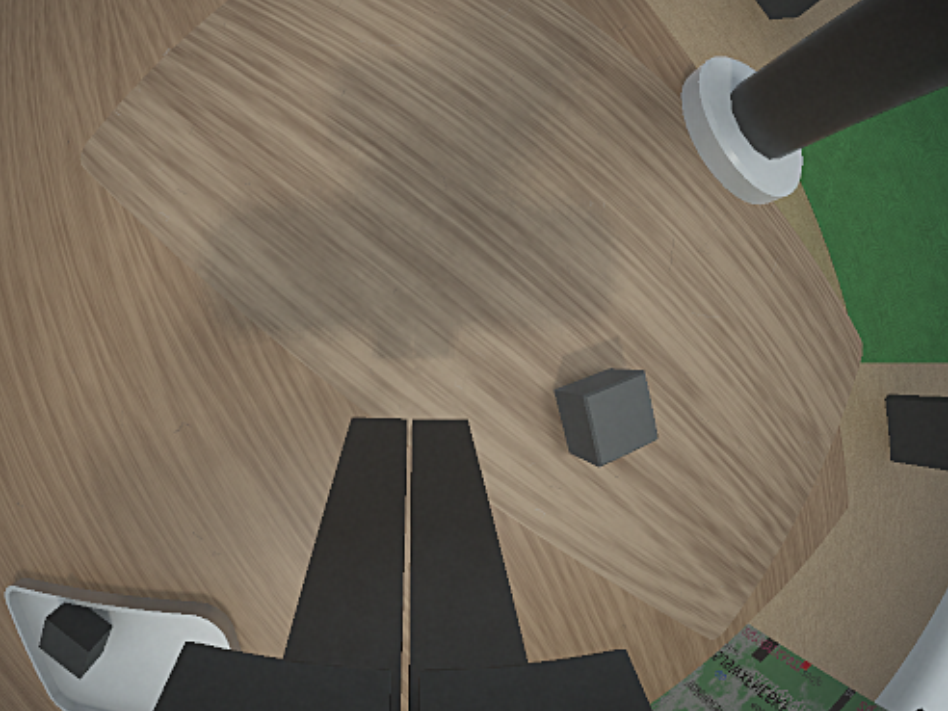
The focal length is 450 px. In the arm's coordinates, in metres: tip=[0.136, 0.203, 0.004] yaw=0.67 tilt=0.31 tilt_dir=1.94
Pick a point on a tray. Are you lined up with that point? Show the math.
Tray: at (126, 650)
Going straight down, the gripper lands at: (394, 414)
Offset right in the picture ≈ -0.134 m
Offset up in the picture ≈ -0.131 m
Picture right, in the arm's axes = (cos(yaw), sin(yaw)) = (cos(0.67), sin(0.67)) = (0.784, 0.621)
Picture up, in the arm's axes = (-sin(yaw), cos(yaw)) = (-0.621, 0.784)
Move = offset right × picture right + offset up × picture up = -0.134 × (0.784, 0.621) + (-0.131) × (-0.621, 0.784) = (-0.024, -0.186) m
Goal = tip + move = (0.136, 0.203) + (-0.024, -0.186) = (0.112, 0.017) m
Length of the move = √((-0.024)² + (-0.186)²) = 0.188 m
Lined up (within 0.02 m)? 0.188 ≥ 0.02, so no
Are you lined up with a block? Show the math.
Block: at (607, 415)
Going straight down, the gripper lands at: (394, 414)
Offset right in the picture ≈ 0.076 m
Offset up in the picture ≈ 0.002 m
Picture right, in the arm's axes = (cos(yaw), sin(yaw)) = (cos(0.67), sin(0.67)) = (0.784, 0.621)
Picture up, in the arm's axes = (-sin(yaw), cos(yaw)) = (-0.621, 0.784)
Move = offset right × picture right + offset up × picture up = 0.076 × (0.784, 0.621) + 0.002 × (-0.621, 0.784) = (0.058, 0.049) m
Goal = tip + move = (0.136, 0.203) + (0.058, 0.049) = (0.194, 0.252) m
Length of the move = √(0.058² + 0.049²) = 0.076 m
Lined up (within 0.02 m)? 0.076 ≥ 0.02, so no
